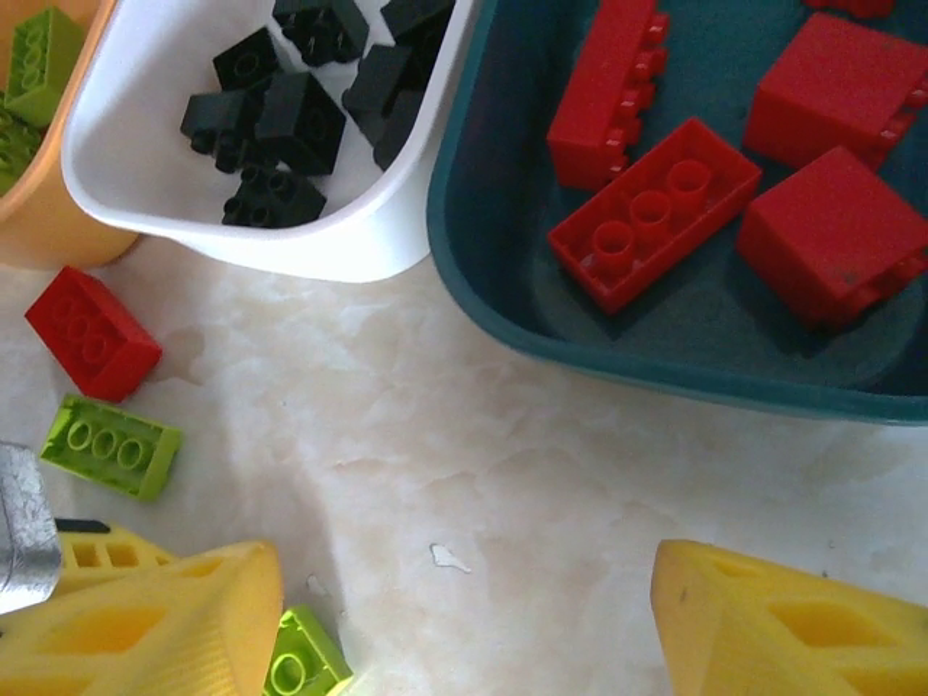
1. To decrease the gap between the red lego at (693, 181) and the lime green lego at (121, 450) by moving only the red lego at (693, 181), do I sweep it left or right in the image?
Left
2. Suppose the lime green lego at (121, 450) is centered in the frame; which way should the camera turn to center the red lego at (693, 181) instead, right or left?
Right
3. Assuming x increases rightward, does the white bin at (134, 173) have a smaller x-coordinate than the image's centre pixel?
Yes
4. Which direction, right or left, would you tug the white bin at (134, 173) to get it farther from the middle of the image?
Left
